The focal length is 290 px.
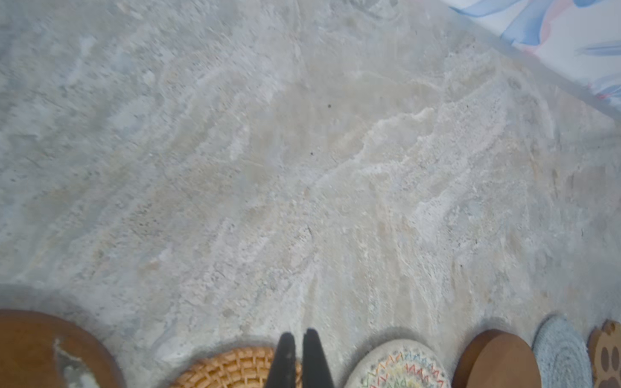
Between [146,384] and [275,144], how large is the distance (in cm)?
13.4

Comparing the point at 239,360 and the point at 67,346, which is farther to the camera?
the point at 239,360

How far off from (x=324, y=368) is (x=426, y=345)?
18.2cm

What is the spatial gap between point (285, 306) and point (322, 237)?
0.149 feet

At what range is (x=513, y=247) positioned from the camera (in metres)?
0.289

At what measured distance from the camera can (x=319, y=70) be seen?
0.195m

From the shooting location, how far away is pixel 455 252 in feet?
0.817

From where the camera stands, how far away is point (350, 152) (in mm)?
203

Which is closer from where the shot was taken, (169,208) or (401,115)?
(169,208)

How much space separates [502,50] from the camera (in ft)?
1.025

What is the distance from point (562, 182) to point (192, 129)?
399 millimetres

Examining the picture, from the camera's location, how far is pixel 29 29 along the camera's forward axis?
121 mm

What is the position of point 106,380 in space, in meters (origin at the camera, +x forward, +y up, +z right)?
(0.123, -0.076, -0.090)

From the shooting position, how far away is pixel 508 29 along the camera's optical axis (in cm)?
32.5

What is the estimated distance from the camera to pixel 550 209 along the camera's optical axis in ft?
1.070

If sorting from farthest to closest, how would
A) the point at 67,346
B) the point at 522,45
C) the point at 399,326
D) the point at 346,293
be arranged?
the point at 522,45, the point at 399,326, the point at 346,293, the point at 67,346

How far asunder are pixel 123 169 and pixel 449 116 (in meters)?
0.251

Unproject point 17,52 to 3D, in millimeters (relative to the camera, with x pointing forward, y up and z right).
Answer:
(119, 60, -132)

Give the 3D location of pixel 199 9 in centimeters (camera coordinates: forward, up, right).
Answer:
(15.8, 10.0, -6.4)

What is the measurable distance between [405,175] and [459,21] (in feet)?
0.569

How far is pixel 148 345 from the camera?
13.9 centimetres

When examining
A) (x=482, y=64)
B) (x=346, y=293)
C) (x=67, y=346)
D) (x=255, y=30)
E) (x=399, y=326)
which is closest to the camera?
(x=67, y=346)

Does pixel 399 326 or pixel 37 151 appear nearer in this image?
pixel 37 151
